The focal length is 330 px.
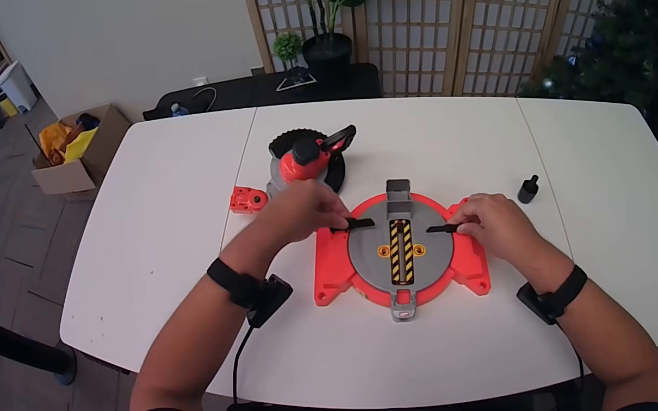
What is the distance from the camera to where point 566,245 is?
46.2 centimetres

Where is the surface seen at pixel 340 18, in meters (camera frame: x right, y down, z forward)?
(0.027, -0.691, 1.103)

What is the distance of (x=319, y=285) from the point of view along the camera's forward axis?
0.47 meters

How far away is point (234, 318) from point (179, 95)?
1320mm

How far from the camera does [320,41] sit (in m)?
1.09

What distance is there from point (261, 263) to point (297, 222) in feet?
0.22

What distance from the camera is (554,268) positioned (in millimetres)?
314

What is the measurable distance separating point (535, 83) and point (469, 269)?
106.5cm

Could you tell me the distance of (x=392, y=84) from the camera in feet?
4.45

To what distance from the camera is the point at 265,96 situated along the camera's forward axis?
1234mm

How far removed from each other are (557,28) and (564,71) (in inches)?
9.33

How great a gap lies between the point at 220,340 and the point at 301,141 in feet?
0.99

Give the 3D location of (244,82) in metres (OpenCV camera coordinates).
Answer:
(-0.390, -0.542, 1.398)

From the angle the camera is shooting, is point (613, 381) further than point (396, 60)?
No

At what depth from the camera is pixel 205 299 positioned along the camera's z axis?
335mm

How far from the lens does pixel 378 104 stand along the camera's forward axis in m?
0.68

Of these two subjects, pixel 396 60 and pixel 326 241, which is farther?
pixel 396 60

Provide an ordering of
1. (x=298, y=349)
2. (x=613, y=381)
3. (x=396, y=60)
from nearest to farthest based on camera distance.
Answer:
(x=613, y=381) < (x=298, y=349) < (x=396, y=60)

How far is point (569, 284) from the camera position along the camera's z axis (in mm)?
306

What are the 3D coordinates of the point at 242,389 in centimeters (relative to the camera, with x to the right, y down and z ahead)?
(-13.7, 27.8, 43.8)

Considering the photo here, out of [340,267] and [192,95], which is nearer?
[340,267]

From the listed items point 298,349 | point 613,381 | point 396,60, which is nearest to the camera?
point 613,381

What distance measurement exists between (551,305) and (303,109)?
596 millimetres
